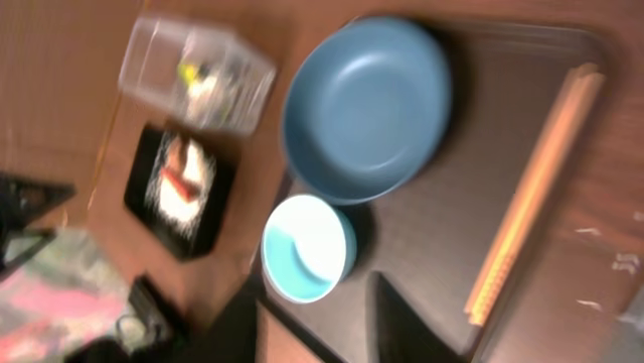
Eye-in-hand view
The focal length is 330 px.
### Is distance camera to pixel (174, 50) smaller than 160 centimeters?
Yep.

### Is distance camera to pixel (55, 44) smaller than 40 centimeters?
Nope.

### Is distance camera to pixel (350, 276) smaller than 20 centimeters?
Nope.

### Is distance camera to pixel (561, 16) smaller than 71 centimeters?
Yep.

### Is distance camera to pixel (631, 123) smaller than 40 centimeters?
Yep.

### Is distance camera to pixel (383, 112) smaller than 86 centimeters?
Yep.

